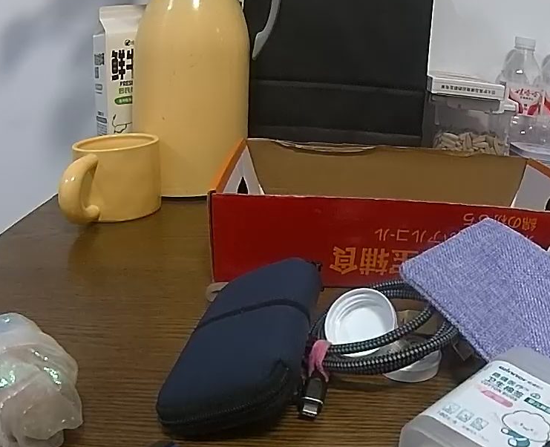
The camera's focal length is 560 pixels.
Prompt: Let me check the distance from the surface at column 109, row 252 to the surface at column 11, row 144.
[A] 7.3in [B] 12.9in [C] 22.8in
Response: [C] 22.8in

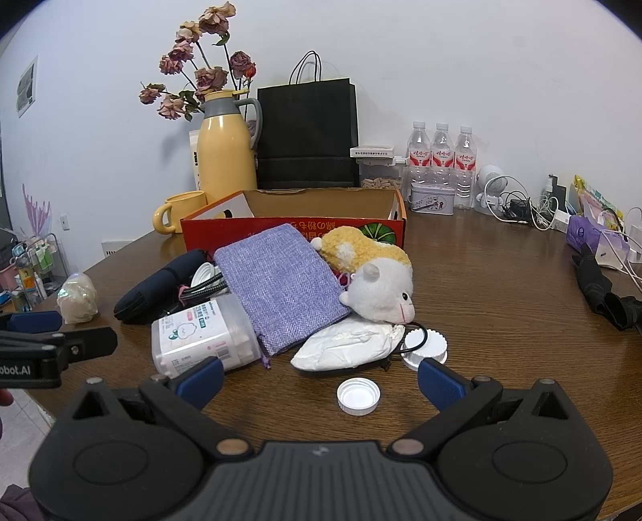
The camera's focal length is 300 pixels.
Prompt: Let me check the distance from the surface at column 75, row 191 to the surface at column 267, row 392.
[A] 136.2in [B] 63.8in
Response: [B] 63.8in

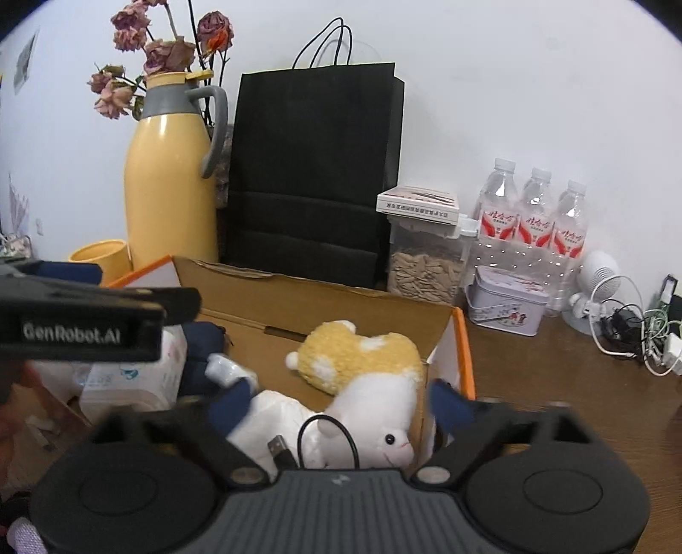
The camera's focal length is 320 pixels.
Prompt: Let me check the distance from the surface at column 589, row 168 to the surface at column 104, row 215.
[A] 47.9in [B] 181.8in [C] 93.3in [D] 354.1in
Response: [A] 47.9in

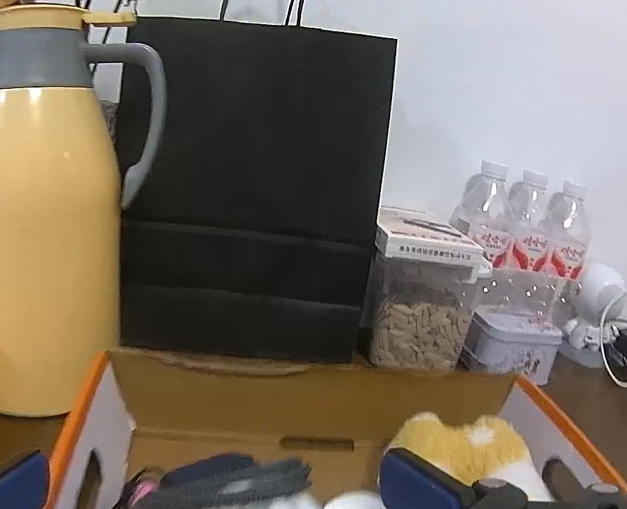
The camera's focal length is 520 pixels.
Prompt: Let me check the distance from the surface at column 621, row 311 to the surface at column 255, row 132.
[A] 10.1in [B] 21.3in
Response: [B] 21.3in

